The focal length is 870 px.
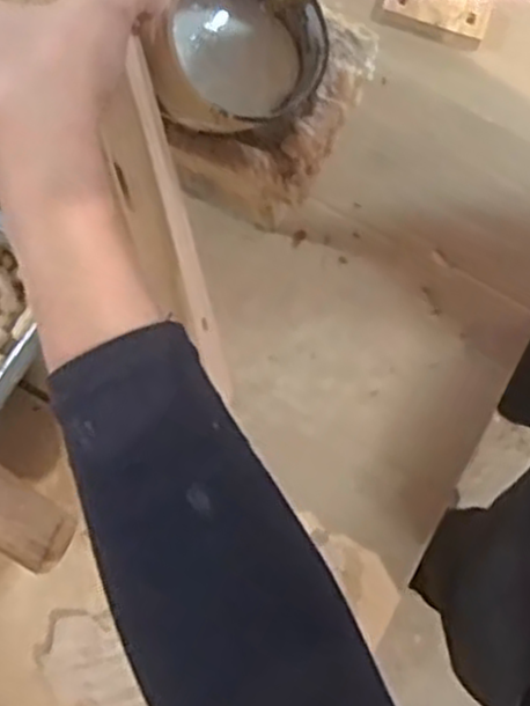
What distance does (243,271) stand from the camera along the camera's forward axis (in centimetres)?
58.7

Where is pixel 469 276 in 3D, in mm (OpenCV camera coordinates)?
(141, -53, 588)

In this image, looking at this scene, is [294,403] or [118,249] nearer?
[118,249]

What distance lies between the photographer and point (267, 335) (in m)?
0.586

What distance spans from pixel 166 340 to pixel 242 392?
28.8 cm

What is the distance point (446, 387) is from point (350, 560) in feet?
0.407

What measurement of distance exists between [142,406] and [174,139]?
0.652 ft

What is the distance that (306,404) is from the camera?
585 mm

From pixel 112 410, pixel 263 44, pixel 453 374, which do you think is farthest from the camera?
pixel 453 374

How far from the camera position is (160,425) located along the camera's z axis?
29.2 centimetres

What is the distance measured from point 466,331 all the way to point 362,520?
0.457ft

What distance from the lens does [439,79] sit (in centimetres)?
59.3

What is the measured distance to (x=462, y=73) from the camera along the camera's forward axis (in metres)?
0.592

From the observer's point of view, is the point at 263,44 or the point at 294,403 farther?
the point at 294,403

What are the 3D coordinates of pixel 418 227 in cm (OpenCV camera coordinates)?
(10.7, -8.7, 59.3)

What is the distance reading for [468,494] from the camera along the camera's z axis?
1379 mm

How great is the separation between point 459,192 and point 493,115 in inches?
2.48

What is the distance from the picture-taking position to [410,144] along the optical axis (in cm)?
59.4

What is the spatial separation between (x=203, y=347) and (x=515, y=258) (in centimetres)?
26.6

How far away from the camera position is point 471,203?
591 mm

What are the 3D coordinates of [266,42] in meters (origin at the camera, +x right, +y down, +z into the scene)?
(0.001, -0.159, 0.429)

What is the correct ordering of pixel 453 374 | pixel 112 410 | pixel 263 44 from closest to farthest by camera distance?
pixel 112 410 < pixel 263 44 < pixel 453 374

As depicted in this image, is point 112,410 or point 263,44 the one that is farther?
point 263,44
